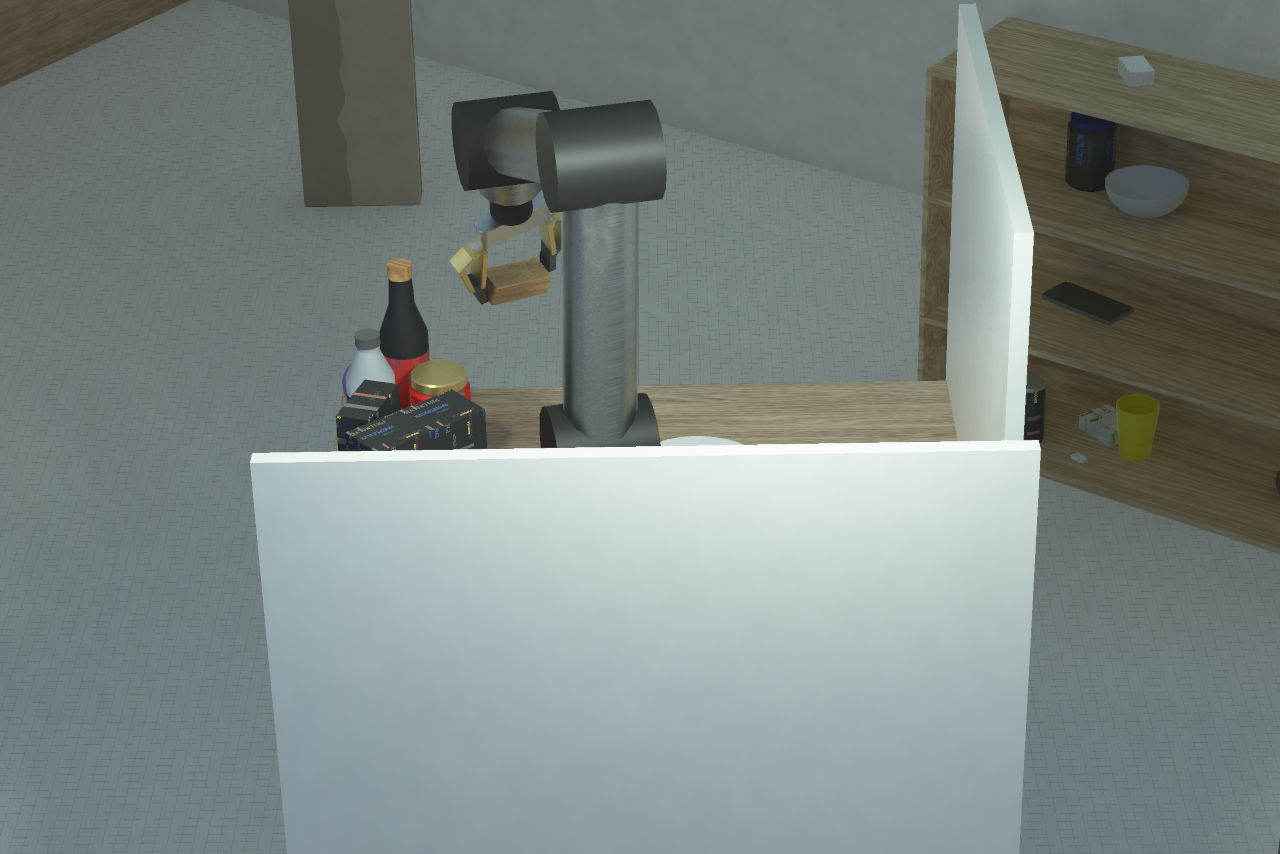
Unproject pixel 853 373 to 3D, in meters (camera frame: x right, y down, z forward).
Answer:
(0.407, -0.102, 5.840)

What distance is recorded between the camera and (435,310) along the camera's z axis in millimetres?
6098

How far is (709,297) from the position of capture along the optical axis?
241.14 inches

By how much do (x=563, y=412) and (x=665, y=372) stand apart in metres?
2.49

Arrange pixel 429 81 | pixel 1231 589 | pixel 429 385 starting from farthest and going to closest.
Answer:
pixel 429 81, pixel 1231 589, pixel 429 385

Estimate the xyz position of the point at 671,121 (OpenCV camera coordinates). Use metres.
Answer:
(0.070, -0.683, 6.846)

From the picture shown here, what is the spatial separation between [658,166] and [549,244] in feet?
2.11

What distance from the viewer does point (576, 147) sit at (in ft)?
10.28

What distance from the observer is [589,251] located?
3214 millimetres

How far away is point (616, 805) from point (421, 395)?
0.63 m

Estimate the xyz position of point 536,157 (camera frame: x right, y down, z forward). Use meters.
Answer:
(-0.111, -0.290, 3.294)

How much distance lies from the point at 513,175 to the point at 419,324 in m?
0.32

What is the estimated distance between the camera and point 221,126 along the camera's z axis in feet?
22.63

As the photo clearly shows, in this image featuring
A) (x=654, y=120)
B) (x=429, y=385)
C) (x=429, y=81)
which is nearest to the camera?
(x=654, y=120)

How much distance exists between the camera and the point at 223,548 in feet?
17.50

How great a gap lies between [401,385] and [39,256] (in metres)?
2.77

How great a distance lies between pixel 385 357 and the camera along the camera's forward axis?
374.8 cm

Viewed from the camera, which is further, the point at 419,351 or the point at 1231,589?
the point at 1231,589

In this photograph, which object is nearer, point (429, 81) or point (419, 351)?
point (419, 351)

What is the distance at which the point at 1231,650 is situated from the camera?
5.00 m

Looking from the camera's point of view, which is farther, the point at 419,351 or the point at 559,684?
the point at 419,351

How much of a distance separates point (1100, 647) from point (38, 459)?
1.97 meters

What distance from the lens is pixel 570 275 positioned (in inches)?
127.90
